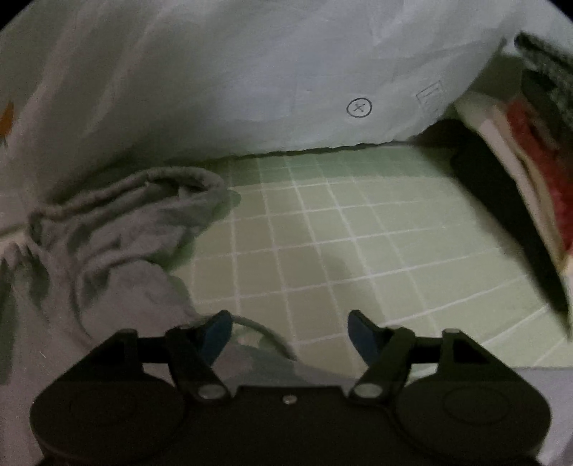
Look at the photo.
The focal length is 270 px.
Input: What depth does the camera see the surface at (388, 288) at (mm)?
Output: around 215 millimeters
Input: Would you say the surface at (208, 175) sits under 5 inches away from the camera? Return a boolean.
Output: false
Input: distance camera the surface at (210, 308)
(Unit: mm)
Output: around 199 millimeters
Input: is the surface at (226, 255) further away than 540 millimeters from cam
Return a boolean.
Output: false
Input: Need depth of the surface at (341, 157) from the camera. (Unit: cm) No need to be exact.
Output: around 35 centimeters
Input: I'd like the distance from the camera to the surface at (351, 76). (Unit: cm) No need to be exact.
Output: around 21 centimeters
